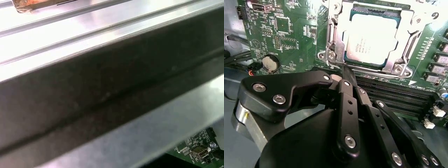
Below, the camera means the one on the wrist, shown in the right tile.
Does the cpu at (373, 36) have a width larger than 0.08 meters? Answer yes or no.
No

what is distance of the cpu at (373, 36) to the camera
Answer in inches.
5.0

